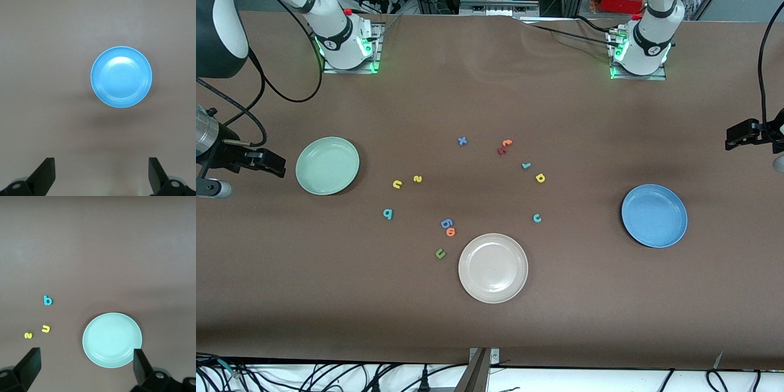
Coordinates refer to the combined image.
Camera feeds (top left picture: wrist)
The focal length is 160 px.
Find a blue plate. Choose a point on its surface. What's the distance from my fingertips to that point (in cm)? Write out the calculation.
Where the fingertips would meet: pixel (102, 160), depth ~ 16.4 cm
Blue plate: pixel (121, 77), depth ~ 52.7 cm
Ahead = object depth - fingertip depth = 52.7 - 16.4 = 36.3 cm
Right of the fingertips ~ 4.2 cm
Down from the fingertips ~ -13.8 cm
Distance = sqrt(ahead**2 + right**2 + down**2) = sqrt(36.3**2 + 4.2**2 + (-13.8)**2) = 39.1 cm
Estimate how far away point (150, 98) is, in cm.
55.0
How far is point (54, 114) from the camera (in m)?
0.570
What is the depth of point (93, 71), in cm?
50.8
